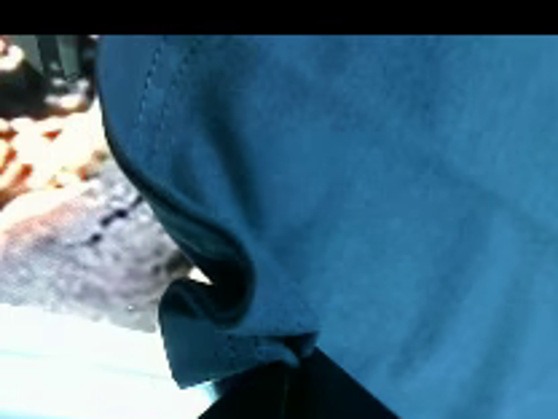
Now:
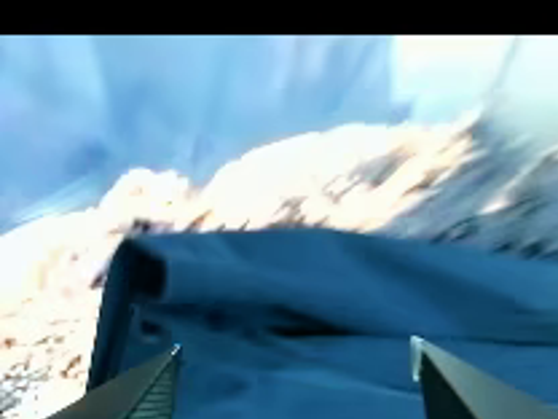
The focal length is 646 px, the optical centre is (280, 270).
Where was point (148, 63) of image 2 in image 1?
out of view
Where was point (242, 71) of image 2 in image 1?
out of view
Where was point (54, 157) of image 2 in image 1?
out of view
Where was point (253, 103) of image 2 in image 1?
out of view
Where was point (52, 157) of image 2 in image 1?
out of view
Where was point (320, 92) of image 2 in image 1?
out of view
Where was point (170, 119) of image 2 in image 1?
out of view
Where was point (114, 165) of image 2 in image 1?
out of view
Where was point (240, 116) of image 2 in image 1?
out of view
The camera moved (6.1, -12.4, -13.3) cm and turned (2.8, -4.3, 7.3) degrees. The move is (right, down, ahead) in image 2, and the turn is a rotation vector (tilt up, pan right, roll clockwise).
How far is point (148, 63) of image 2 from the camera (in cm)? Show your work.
Same point in image 1: out of view, so can't triangulate
Depth by eye ≈ 20.4 cm
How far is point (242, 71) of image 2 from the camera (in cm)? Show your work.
Same point in image 1: out of view, so can't triangulate
Depth by eye ≈ 21.4 cm
